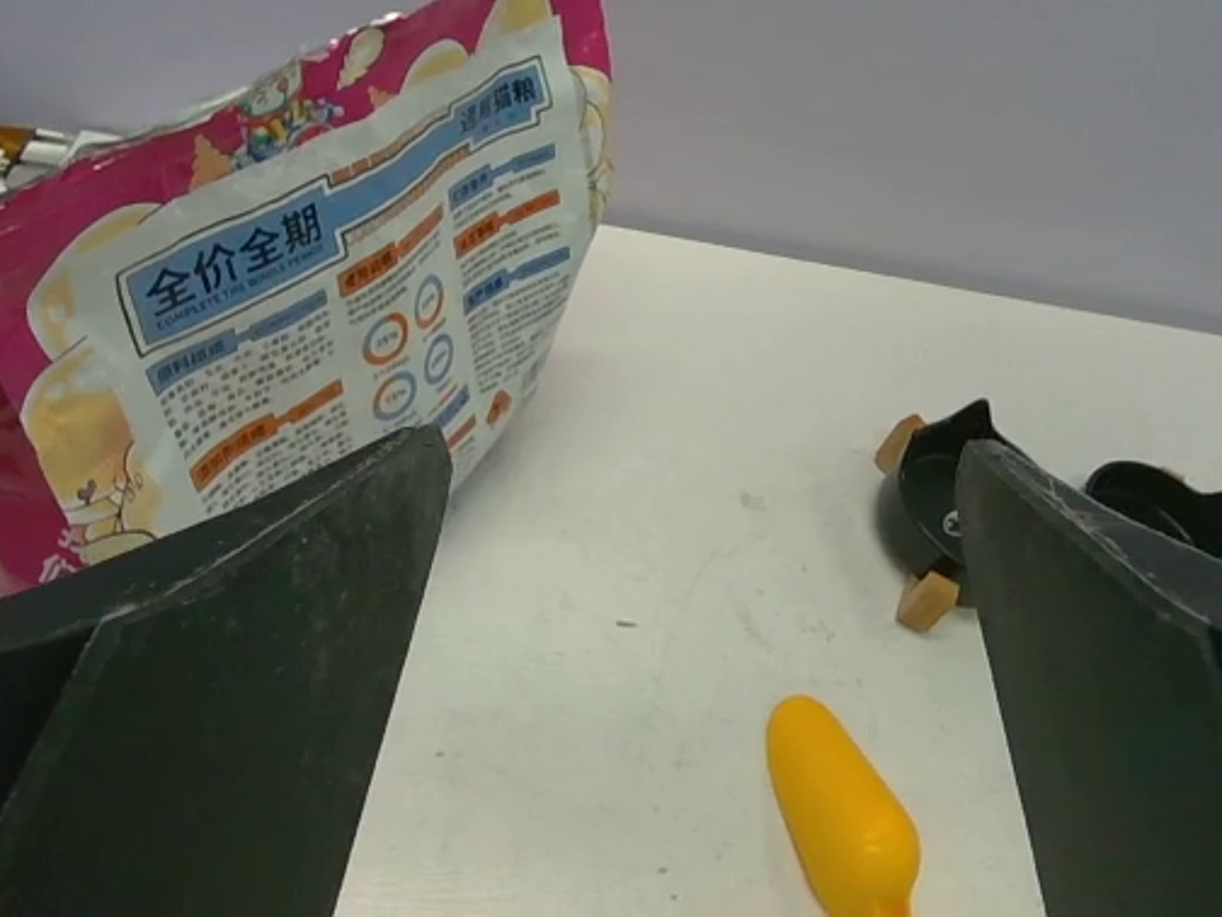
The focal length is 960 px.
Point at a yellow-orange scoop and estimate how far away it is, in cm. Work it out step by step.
Location: (849, 830)
Opposite edges: (788, 829), (890, 791)
Apparent size = sqrt((890 - 788)^2 + (829 - 791)^2) = 109 px
Physical size: about 5.7 cm
Distance = focal length * physical size / apparent size = 960 * 5.7 / 109 = 50.2 cm
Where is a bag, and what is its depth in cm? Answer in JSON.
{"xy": [316, 268], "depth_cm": 34.8}
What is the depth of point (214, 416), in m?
0.340
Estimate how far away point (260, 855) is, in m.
0.095
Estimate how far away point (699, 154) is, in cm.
74.7
